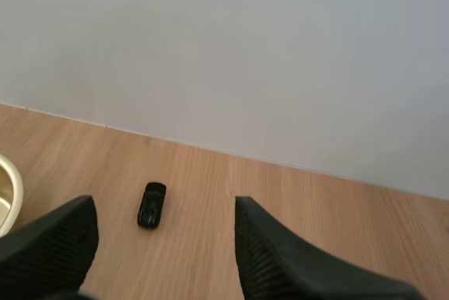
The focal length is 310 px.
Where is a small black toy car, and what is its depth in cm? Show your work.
Pixel: (152, 203)
Edge pixels: (146, 228), (157, 182)
Apparent size = sqrt((157 - 146)^2 + (228 - 182)^2) = 47 px
Real size: about 6.3 cm
Depth = focal length * real size / apparent size = 310 * 6.3 / 47 = 41.6 cm
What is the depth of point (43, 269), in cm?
8.3
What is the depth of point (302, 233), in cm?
39.8
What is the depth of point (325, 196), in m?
0.44
